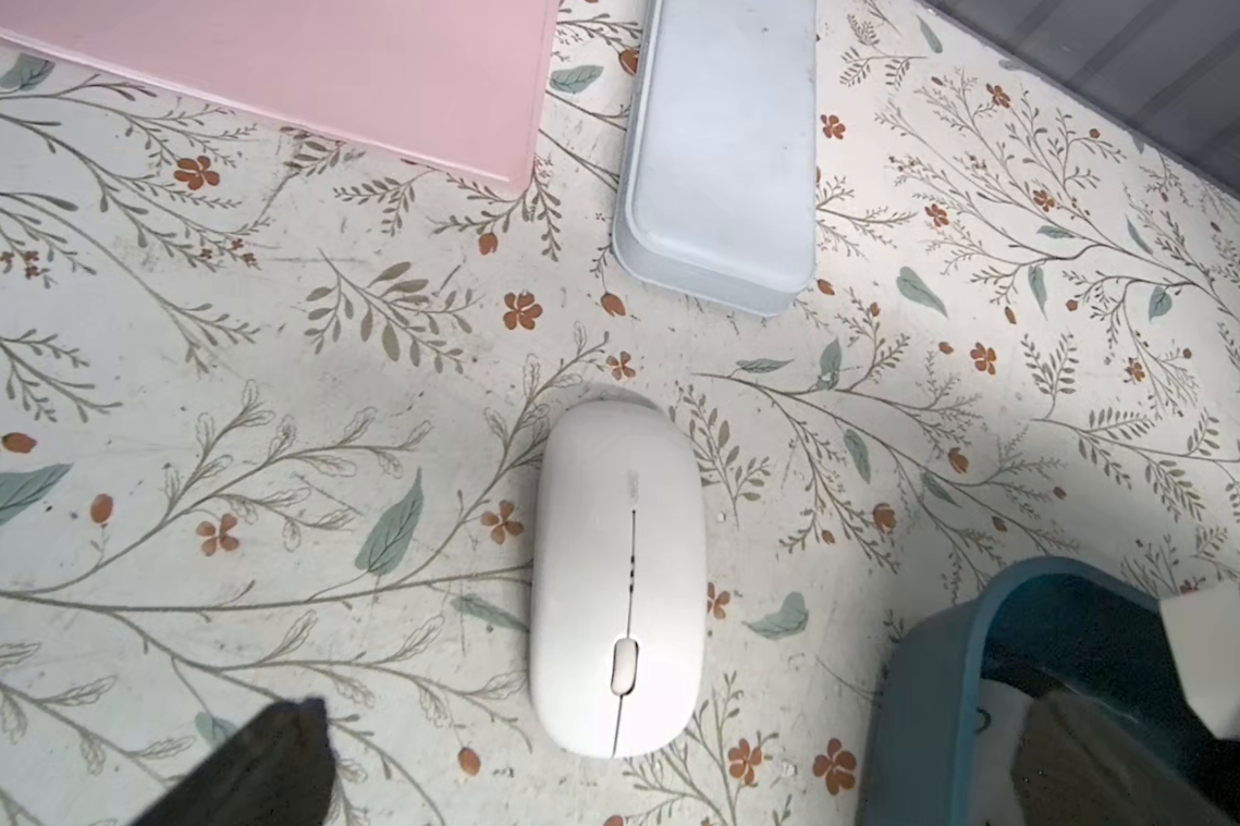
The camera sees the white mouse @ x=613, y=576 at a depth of 23.6 cm.
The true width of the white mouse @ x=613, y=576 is 5.8 cm.
